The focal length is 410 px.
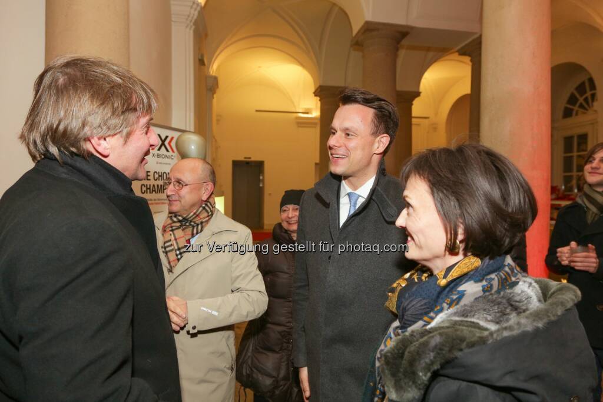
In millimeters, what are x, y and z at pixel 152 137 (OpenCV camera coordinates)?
(-473, -202, 1312)

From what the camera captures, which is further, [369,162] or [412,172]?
[369,162]

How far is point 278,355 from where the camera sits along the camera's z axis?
110 inches

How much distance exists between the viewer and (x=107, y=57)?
2770 millimetres

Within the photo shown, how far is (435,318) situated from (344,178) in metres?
1.11

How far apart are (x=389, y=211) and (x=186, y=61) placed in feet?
14.3

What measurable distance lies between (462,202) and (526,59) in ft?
10.2

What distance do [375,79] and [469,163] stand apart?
20.8 ft

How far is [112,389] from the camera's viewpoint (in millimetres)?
938

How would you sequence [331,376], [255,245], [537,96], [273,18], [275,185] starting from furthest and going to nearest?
[275,185] > [273,18] > [537,96] > [255,245] > [331,376]

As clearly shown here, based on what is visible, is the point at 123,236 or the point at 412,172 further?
the point at 412,172

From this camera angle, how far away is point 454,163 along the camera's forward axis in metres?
1.20

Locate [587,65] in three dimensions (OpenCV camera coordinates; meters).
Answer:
(7.63, -3.61, 11.02)

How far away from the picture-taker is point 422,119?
20500 mm

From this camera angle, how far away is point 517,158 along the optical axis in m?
3.63

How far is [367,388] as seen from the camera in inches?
53.1

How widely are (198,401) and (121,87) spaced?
168 cm

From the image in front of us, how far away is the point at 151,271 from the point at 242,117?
1871cm

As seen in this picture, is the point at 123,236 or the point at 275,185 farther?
the point at 275,185

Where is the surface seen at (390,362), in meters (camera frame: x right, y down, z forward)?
(0.22, 0.39, 1.01)

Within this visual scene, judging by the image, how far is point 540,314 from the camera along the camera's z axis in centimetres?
94

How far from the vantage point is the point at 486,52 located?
12.5ft

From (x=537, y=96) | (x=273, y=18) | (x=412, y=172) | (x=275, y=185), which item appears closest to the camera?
(x=412, y=172)
